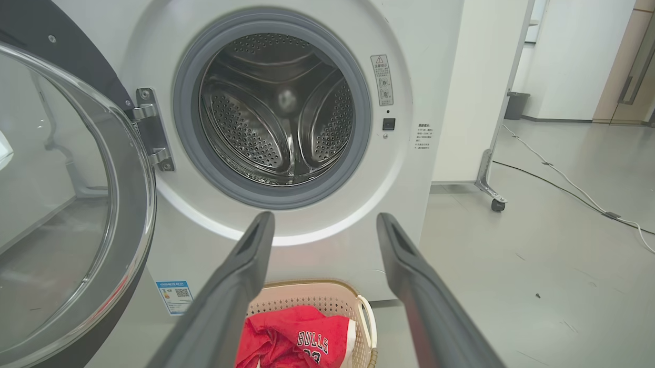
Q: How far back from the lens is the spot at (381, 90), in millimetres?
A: 430 millimetres from the camera.
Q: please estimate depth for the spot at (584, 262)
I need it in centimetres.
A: Looks like 78.9 centimetres.
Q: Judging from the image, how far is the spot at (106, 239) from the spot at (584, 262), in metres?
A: I get 1.236 metres.
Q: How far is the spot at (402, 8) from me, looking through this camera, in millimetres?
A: About 368 millimetres.
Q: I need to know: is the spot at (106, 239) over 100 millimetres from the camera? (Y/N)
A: Y
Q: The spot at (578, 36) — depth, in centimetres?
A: The depth is 235.7 centimetres.
